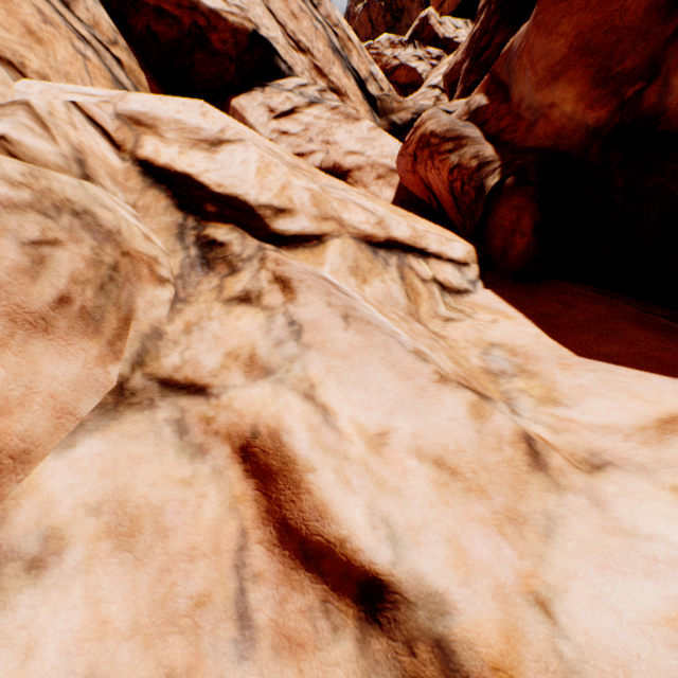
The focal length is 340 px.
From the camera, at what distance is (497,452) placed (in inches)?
104

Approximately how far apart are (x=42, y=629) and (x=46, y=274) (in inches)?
107

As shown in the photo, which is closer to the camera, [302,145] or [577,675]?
[577,675]

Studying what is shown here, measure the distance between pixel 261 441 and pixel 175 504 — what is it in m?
0.77

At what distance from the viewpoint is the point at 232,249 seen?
204 inches

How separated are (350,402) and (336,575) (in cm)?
137

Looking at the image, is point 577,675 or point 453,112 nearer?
point 577,675

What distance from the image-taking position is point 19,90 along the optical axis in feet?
22.0

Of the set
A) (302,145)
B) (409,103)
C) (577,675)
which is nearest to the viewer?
(577,675)

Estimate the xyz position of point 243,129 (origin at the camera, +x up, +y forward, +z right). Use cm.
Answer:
(495, 802, -227)

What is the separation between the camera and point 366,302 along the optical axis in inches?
185

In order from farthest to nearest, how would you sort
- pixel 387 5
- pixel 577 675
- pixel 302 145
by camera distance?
1. pixel 387 5
2. pixel 302 145
3. pixel 577 675

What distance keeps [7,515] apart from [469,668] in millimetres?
3052

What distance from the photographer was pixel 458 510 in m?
2.37

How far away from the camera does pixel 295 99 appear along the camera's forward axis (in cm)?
1320

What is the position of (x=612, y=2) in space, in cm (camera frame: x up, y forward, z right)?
(509, 513, 415)

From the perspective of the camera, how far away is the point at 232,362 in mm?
3729

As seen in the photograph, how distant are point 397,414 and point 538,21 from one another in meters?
7.90

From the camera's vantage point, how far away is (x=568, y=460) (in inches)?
101

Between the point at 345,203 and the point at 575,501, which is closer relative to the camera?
the point at 575,501

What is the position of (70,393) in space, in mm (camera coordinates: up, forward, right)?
(-483, 3004, -2380)

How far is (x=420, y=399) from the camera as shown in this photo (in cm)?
305

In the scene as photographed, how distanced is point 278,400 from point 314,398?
35cm
